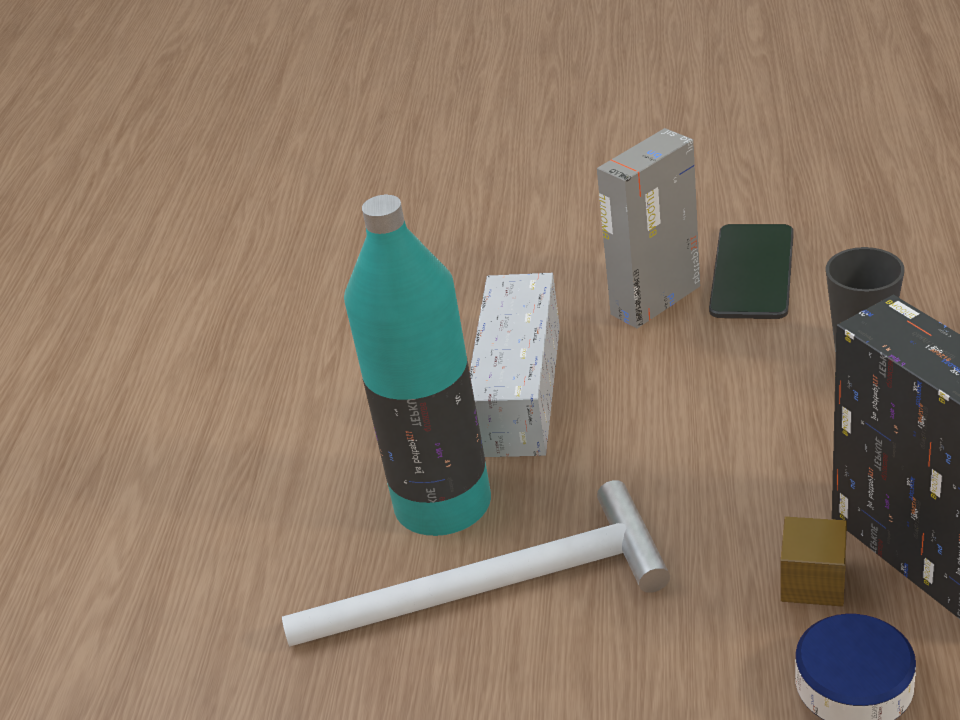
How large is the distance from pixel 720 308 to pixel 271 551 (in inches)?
19.98

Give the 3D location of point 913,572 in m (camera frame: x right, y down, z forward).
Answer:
(0.340, 0.167, 1.120)

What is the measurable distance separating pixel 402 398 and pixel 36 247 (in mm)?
757

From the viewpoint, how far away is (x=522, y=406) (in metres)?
1.267

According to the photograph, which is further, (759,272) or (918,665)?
(759,272)

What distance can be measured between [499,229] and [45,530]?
23.55 inches

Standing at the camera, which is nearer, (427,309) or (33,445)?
(427,309)

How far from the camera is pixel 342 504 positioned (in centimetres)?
128.7

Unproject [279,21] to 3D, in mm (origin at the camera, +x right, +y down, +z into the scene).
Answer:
(-300, -507, 2138)

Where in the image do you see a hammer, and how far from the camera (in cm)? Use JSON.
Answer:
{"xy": [497, 573], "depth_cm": 116.5}

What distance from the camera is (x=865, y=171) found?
1602mm

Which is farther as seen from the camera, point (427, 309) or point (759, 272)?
point (759, 272)

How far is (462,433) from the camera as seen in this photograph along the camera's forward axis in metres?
1.186

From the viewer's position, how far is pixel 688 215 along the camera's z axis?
55.53 inches

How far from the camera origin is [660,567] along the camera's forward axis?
1.142 meters

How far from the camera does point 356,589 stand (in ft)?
3.944

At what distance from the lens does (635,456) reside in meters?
1.285

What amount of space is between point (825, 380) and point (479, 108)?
0.693 m
